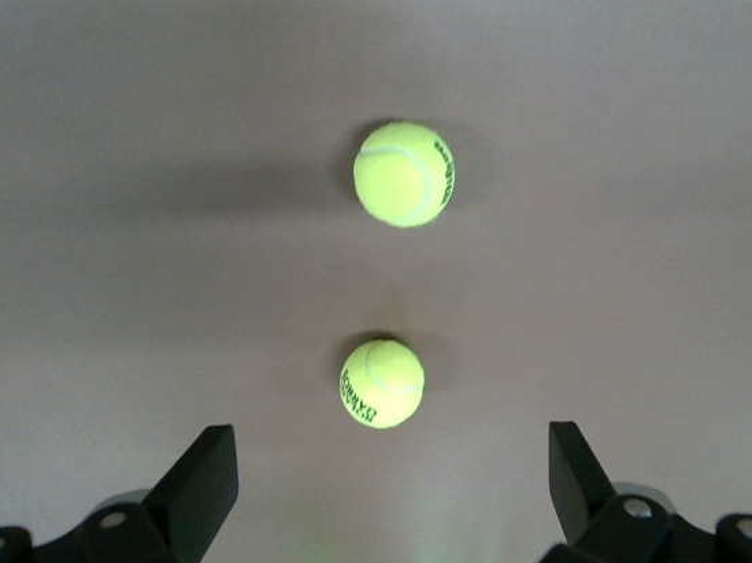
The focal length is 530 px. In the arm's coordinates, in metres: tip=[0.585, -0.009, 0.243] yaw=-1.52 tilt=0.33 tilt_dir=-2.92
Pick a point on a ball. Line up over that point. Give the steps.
Ball: at (404, 165)
Where the gripper would land: (388, 206)
Offset right in the picture ≈ 0.010 m
Offset up in the picture ≈ 0.027 m
Picture right, in the arm's axes = (cos(yaw), sin(yaw)) = (cos(-1.52), sin(-1.52)) = (0.051, -0.999)
Picture up, in the arm's axes = (-sin(yaw), cos(yaw)) = (0.999, 0.051)
Move = offset right × picture right + offset up × picture up = 0.010 × (0.051, -0.999) + 0.027 × (0.999, 0.051) = (0.027, -0.009) m
New position = tip + move = (0.585, -0.009) + (0.027, -0.009) = (0.612, -0.018) m
Distance to move = √(0.027² + (-0.009)²) = 0.028 m
Already lined up (within 0.02 m)? 0.028 ≥ 0.02, so no
